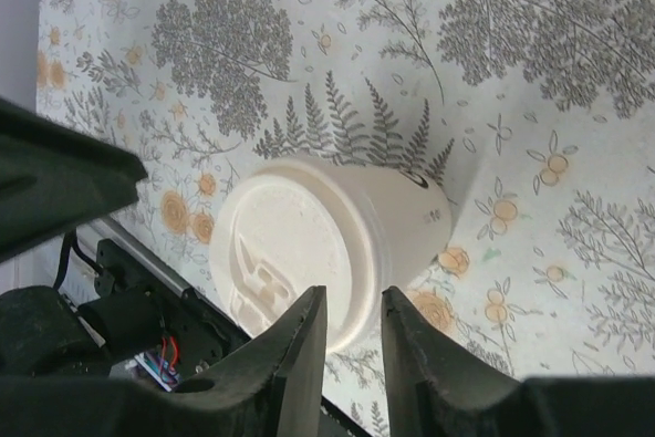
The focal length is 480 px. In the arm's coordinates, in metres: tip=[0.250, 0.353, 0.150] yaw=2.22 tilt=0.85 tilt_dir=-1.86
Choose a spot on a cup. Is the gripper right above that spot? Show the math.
Cup: pixel (339, 227)
Going straight down, the gripper lands at: (502, 218)
Offset right in the picture ≈ -0.025 m
Offset up in the picture ≈ 0.013 m
Picture right, in the arm's axes = (cos(yaw), sin(yaw)) = (cos(2.22), sin(2.22)) = (-0.605, 0.797)
Picture up, in the arm's axes = (-sin(yaw), cos(yaw)) = (-0.797, -0.605)
Move = offset right · picture right + offset up · picture up = -0.025 · (-0.605, 0.797) + 0.013 · (-0.797, -0.605) = (0.005, -0.028) m
Goal = tip + move = (0.250, 0.353) + (0.005, -0.028) = (0.255, 0.325) m
Length of the move = √(0.005² + (-0.028)²) = 0.028 m
Lined up (within 0.02 m)? 0.028 ≥ 0.02, so no
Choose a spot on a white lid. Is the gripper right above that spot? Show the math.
White lid: pixel (280, 243)
Going straight down, the gripper lands at: (502, 218)
Offset right in the picture ≈ -0.057 m
Offset up in the picture ≈ 0.003 m
Picture right, in the arm's axes = (cos(yaw), sin(yaw)) = (cos(2.22), sin(2.22)) = (-0.605, 0.797)
Picture up, in the arm's axes = (-sin(yaw), cos(yaw)) = (-0.797, -0.605)
Move = offset right · picture right + offset up · picture up = -0.057 · (-0.605, 0.797) + 0.003 · (-0.797, -0.605) = (0.032, -0.047) m
Goal = tip + move = (0.250, 0.353) + (0.032, -0.047) = (0.282, 0.306) m
Length of the move = √(0.032² + (-0.047)²) = 0.057 m
Lined up (within 0.02 m)? 0.057 ≥ 0.02, so no
